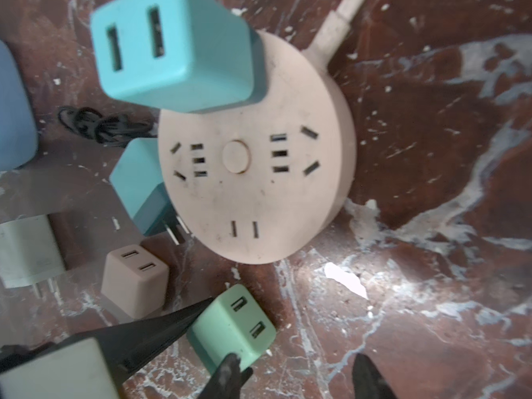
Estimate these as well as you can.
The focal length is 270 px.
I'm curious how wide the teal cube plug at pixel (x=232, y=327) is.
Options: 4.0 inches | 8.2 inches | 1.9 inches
1.9 inches
